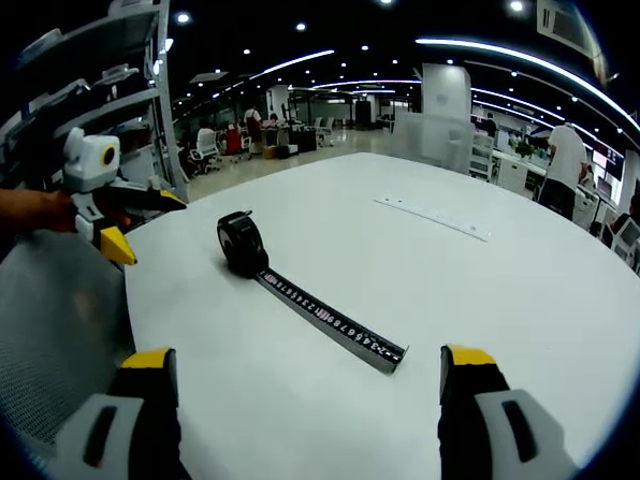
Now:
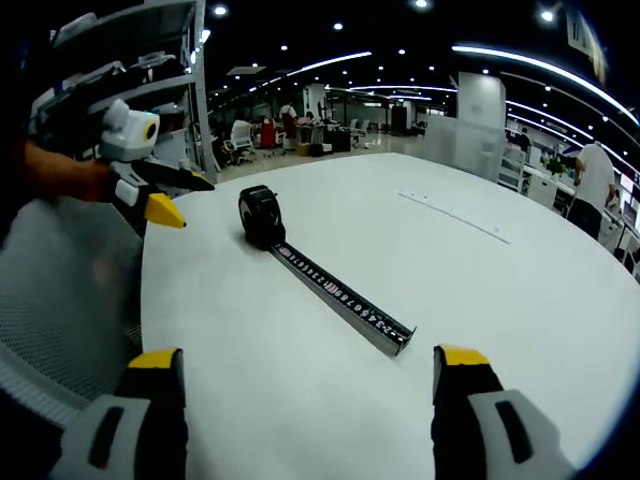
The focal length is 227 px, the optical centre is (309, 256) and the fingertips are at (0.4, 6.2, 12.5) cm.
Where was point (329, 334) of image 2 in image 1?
[326, 360]
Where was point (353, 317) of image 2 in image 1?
[348, 341]
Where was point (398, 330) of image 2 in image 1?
[392, 349]
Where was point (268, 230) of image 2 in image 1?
[251, 258]
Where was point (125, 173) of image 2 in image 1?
[83, 206]
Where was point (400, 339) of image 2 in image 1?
[395, 359]
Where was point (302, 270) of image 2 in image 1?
[291, 297]
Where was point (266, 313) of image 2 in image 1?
[262, 346]
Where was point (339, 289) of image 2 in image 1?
[331, 315]
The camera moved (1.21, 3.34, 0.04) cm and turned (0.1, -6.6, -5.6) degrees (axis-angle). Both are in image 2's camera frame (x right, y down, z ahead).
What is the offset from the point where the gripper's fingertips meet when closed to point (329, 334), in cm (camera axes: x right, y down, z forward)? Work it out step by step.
In image 1: (326, 360)
Lens distortion: too large to triangulate
Depth ≈ 20.9 cm
Right of the camera ≈ 1.8 cm
Down from the camera ≈ 7.5 cm
Offset = (right, down, depth) - fingertips = (1.8, 7.5, 20.9) - (0.4, 6.2, 12.5) = (1.4, 1.3, 8.4) cm
Between the fingers? no
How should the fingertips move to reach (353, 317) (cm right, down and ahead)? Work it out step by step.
In image 1: (348, 341)
Lens distortion: too large to triangulate
Depth ≈ 21.5 cm
Right of the camera ≈ 4.3 cm
Down from the camera ≈ 6.0 cm
Offset = (right, down, depth) - fingertips = (4.3, 6.0, 21.5) - (0.4, 6.2, 12.5) = (3.9, -0.2, 9.0) cm
Between the fingers? no
